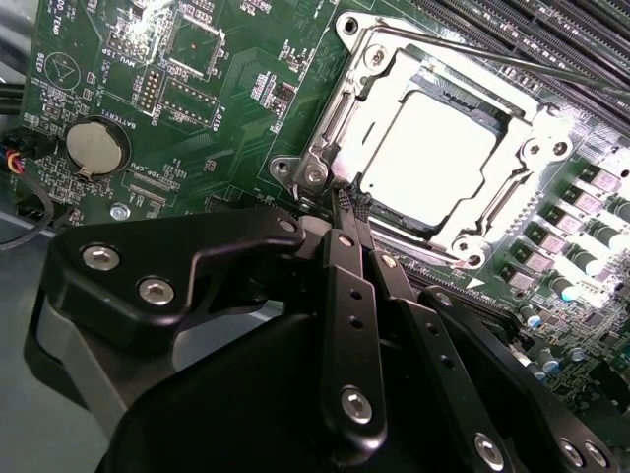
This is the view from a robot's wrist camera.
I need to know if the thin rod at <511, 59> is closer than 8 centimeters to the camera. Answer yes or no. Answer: no
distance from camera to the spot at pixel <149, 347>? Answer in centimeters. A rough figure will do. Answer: about 7 centimeters
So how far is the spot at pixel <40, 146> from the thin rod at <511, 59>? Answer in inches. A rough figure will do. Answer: about 7 inches
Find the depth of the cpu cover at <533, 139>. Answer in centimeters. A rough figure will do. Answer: about 14 centimeters
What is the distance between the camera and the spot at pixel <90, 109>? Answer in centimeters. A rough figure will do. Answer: about 14 centimeters
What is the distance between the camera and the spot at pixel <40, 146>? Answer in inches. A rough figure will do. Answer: about 6 inches
